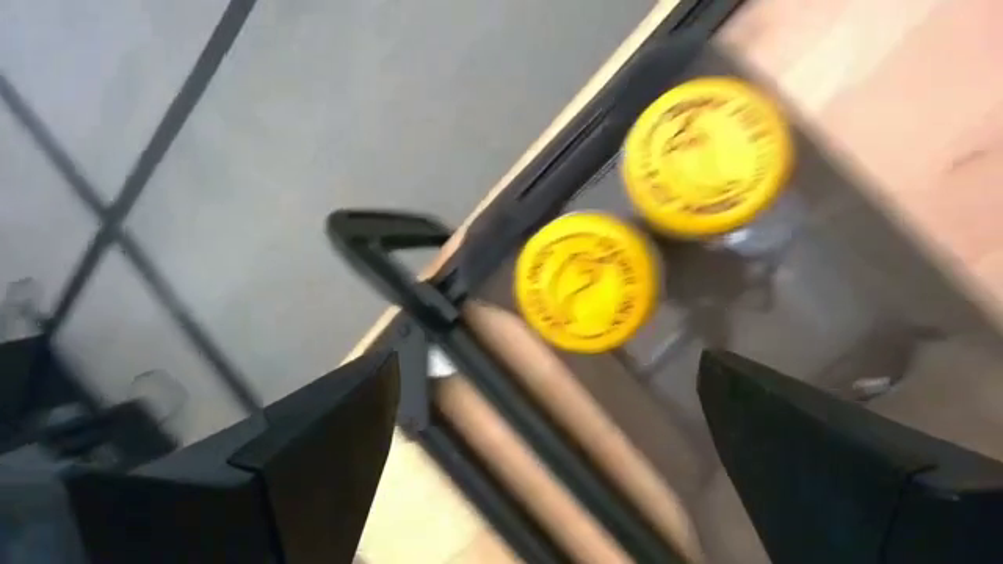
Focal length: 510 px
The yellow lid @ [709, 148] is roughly 5.0 cm across.
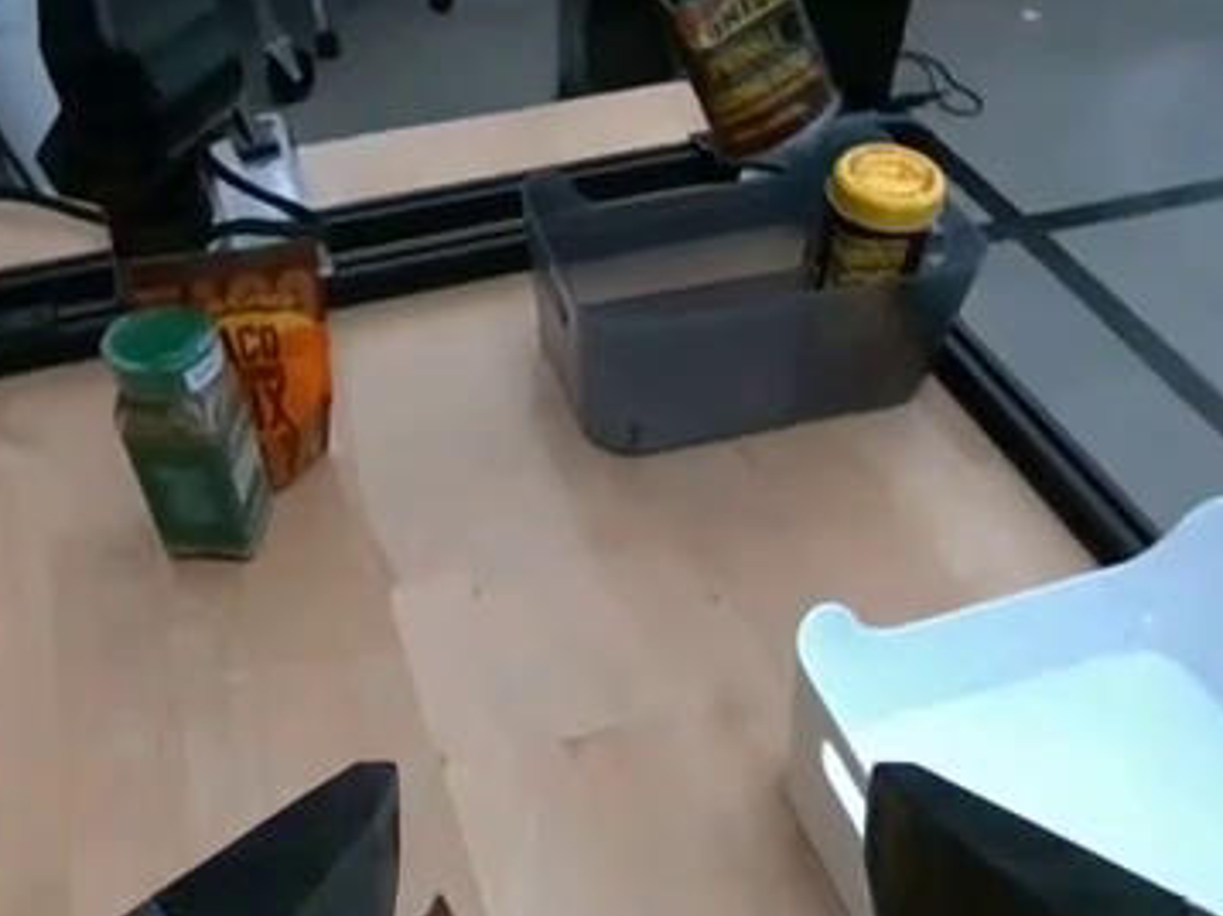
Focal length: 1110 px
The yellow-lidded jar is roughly 4.4 cm across.
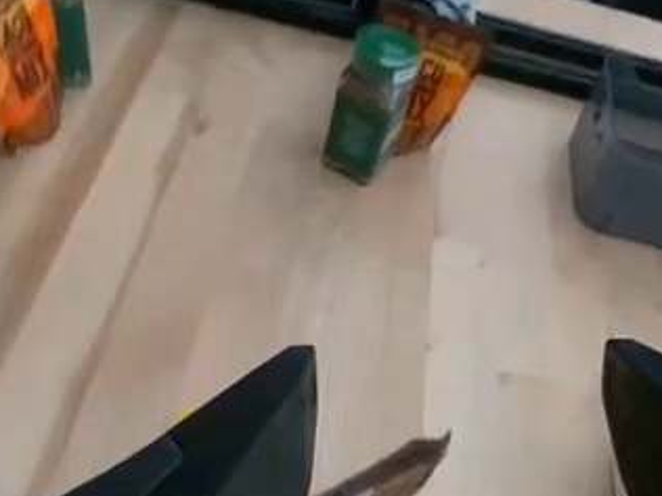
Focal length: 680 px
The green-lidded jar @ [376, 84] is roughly 4.8 cm across.
